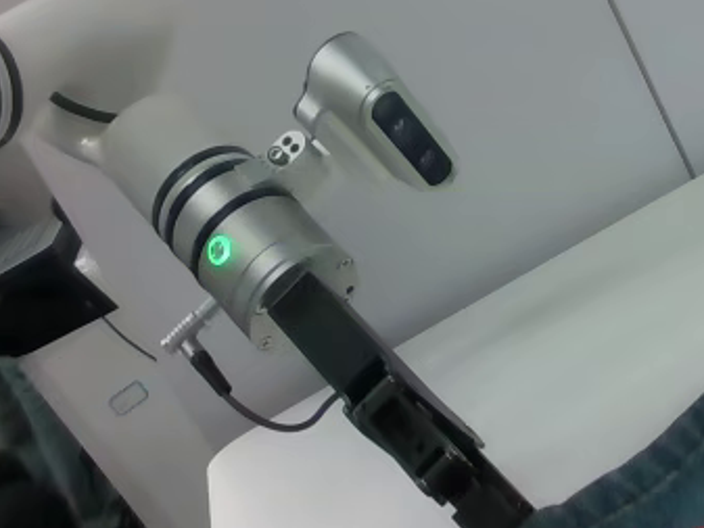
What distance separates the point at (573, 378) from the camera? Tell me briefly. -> Looks like 68.9 centimetres.
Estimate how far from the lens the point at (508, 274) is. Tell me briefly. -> 91.2 centimetres, roughly.
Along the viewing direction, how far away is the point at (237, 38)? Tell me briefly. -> Roughly 84.6 centimetres.
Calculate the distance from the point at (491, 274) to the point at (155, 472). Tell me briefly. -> Estimated: 51.2 centimetres.
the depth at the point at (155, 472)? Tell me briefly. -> 128.3 centimetres.
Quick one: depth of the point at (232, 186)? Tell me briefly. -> Estimated at 54.8 centimetres.
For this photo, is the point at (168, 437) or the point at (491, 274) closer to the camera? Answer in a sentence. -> It looks like the point at (491, 274) is nearer.
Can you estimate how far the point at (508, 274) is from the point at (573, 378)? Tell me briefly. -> Around 22.9 centimetres, point to point.
